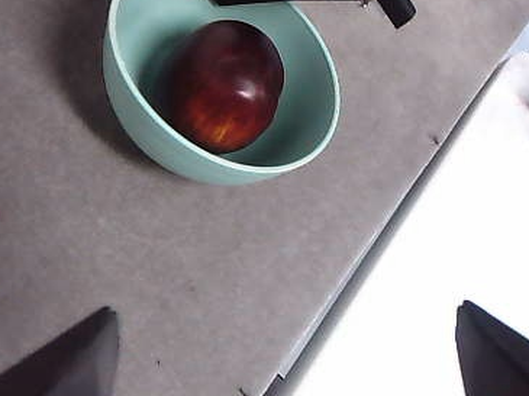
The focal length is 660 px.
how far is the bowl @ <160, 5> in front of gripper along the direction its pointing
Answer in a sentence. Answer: The fingertips would come level with the bowl @ <160, 5> after a forward move of 23.6 cm.
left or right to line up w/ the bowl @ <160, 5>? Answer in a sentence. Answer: The side of the gripper that the bowl @ <160, 5> is on is the left.
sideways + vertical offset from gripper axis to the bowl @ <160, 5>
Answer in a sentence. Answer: Aligning the claw with the bowl @ <160, 5> in gripper coordinates takes 6.7 cm to the left and 3.0 cm up.
